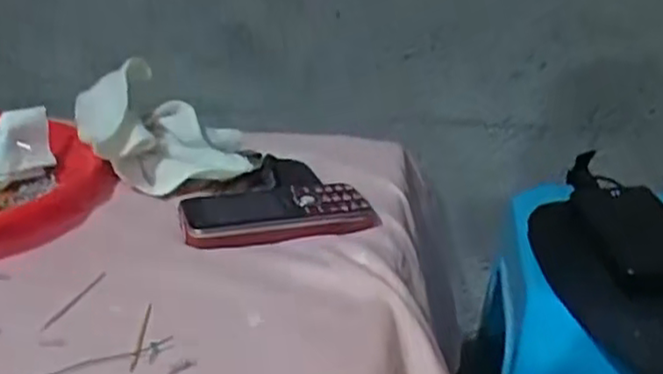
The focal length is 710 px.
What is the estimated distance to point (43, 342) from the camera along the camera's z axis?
34.2cm

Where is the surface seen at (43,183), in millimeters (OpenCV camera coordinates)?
(-206, -2, 507)

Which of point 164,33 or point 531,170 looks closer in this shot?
point 164,33

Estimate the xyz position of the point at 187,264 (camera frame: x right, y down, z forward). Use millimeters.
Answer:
(-84, 45, 413)

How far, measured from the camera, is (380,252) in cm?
43.9

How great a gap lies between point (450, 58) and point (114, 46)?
40.3 cm

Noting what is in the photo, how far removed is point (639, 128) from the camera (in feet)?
2.75

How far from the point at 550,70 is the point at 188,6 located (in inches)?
17.63

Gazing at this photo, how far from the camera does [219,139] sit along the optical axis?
559 mm

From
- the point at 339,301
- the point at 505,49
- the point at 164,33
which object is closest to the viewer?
the point at 339,301

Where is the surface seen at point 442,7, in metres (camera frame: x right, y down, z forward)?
(0.129, -0.208, 0.820)

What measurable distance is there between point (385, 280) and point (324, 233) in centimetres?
6.6

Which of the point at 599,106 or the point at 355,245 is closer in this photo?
the point at 355,245

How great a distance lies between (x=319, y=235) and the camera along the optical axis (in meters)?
0.45

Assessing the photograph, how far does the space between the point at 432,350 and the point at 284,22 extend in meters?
0.45

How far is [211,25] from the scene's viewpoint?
2.265ft

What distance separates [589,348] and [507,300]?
150 millimetres

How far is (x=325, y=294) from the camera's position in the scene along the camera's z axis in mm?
393

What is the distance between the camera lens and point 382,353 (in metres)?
0.34

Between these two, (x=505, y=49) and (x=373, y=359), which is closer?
(x=373, y=359)

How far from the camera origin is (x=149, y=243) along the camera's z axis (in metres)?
0.43

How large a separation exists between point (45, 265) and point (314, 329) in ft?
0.54

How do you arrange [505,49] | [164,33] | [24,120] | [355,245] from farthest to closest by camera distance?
1. [505,49]
2. [164,33]
3. [24,120]
4. [355,245]
